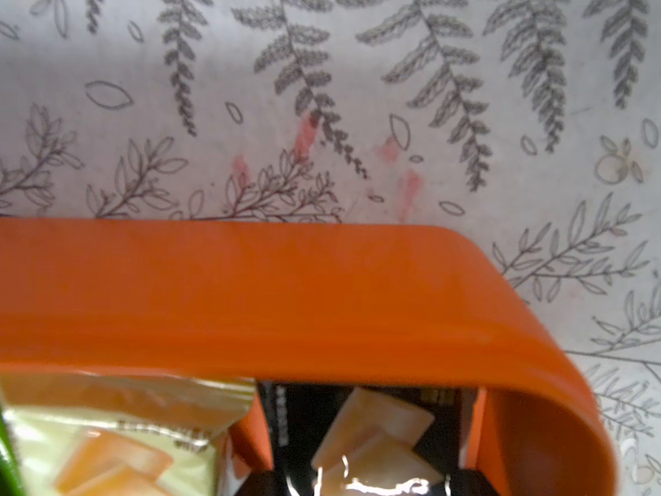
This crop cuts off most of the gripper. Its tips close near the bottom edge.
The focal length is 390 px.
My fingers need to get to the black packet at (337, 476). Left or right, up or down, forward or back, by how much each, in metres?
left: 0.007 metres / up: 0.012 metres / back: 0.005 metres
